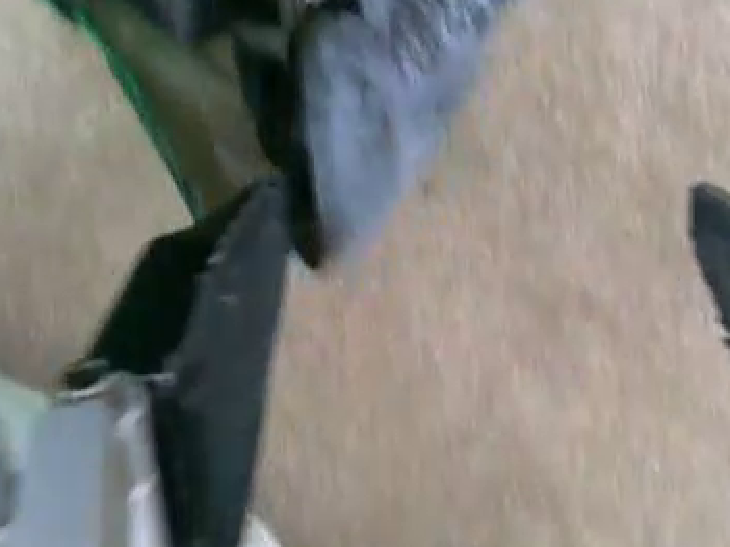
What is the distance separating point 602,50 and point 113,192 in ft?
0.984

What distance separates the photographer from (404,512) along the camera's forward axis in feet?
1.185

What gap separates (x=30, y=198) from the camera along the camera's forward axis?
1.251 feet

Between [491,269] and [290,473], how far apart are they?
0.139 m

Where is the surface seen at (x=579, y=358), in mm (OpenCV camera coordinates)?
(123, 36, 380)

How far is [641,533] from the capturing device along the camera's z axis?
0.366m

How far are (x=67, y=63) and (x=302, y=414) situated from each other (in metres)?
0.203

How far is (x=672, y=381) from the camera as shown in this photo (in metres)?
0.381

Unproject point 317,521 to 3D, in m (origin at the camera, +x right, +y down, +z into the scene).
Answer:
(-0.024, 0.095, 0.358)

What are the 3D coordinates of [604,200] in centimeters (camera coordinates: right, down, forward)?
(14.5, -3.3, 39.7)

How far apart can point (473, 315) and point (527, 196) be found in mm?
63

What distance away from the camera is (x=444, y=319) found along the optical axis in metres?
0.379

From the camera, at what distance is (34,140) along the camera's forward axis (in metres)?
0.386

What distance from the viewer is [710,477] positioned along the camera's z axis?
37.2 cm

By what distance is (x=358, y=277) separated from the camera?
1.239 ft

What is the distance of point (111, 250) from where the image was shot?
1.241 ft

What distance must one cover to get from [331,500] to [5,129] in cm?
23.8

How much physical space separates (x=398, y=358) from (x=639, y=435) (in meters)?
0.140
